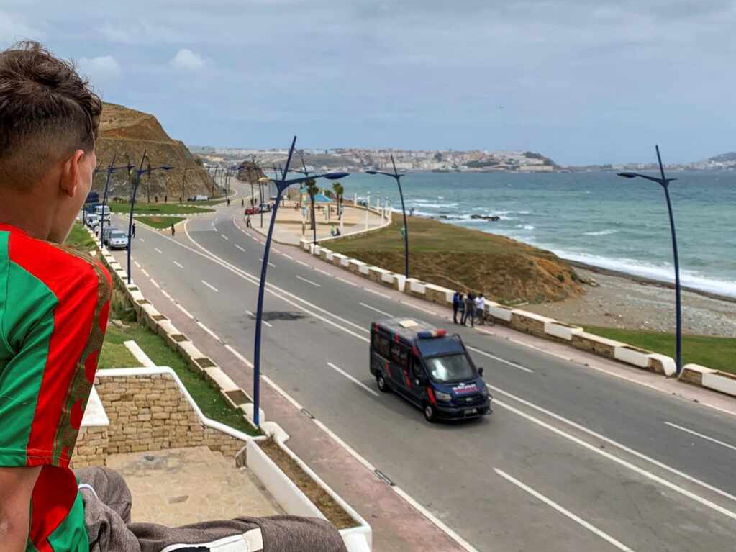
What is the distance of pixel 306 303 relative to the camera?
98.9 ft

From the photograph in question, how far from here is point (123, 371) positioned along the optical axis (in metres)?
12.2

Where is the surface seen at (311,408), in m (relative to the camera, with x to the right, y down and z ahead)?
(-1.41, 3.30, 17.60)

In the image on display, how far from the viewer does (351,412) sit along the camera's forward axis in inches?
688

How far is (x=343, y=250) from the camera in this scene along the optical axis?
4815cm

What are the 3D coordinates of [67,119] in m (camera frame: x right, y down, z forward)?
(-0.62, -0.32, 1.40)

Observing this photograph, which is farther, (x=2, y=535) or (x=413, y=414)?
(x=413, y=414)

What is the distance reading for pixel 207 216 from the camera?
72.8m

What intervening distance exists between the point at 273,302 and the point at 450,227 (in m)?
41.0

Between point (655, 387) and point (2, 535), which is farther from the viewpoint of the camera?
point (655, 387)

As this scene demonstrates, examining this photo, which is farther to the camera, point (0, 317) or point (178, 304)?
point (178, 304)

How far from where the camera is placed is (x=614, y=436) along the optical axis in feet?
54.3

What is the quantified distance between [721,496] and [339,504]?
807 cm

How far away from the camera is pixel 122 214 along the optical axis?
70323 mm

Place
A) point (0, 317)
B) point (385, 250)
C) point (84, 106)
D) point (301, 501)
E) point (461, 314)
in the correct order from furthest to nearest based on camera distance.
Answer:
point (385, 250), point (461, 314), point (301, 501), point (84, 106), point (0, 317)

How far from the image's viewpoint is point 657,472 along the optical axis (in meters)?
14.7

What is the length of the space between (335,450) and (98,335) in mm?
14322

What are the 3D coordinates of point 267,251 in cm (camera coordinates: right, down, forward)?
(-276, -67, 1903)

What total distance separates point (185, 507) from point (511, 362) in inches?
582

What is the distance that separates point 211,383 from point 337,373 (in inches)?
195

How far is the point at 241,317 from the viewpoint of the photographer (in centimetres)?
2703

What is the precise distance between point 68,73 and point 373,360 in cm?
1815

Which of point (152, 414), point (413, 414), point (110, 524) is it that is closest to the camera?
point (110, 524)
